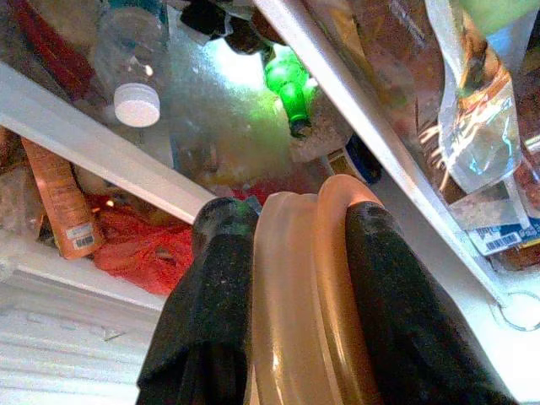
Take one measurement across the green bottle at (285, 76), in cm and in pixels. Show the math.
True span ~ 12.2 cm
Edges: (272, 49), (310, 124)
Apparent span = sqrt((310 - 272)**2 + (124 - 49)**2) = 84 px
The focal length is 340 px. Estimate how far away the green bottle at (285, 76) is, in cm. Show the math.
Depth = focal length * true span / apparent span = 340 * 12.2 / 84 = 49.4 cm
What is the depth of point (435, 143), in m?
0.163
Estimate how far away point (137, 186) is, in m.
0.242
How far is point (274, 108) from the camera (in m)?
0.530
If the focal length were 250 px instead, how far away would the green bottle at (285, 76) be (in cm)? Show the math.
Depth = focal length * true span / apparent span = 250 * 12.2 / 84 = 36.3 cm
